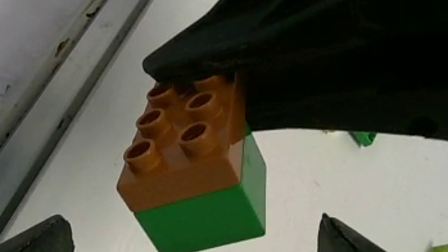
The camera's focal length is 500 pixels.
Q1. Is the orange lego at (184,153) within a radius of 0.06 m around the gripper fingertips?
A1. Yes

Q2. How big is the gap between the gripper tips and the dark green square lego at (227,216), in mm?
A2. 18 mm

